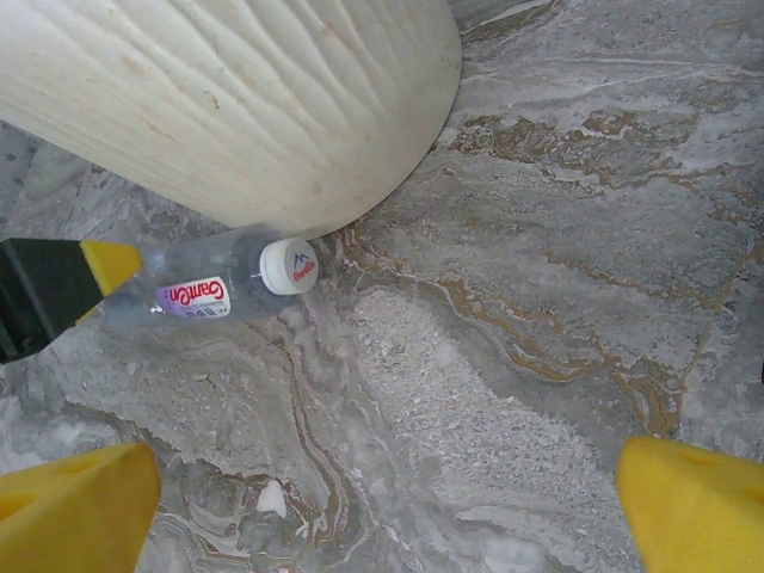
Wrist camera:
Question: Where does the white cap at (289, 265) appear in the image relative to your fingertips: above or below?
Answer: In the image, the white cap at (289, 265) is above the fingertips.

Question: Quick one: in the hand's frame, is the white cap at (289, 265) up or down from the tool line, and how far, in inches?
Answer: The gripper should go 1.1 inches down.

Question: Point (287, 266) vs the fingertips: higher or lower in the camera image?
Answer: Point (287, 266) is higher in the camera image.

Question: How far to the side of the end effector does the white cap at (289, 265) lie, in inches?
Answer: That's 2.1 inches left.

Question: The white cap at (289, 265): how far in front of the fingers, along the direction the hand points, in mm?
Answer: The white cap at (289, 265): 172 millimeters.

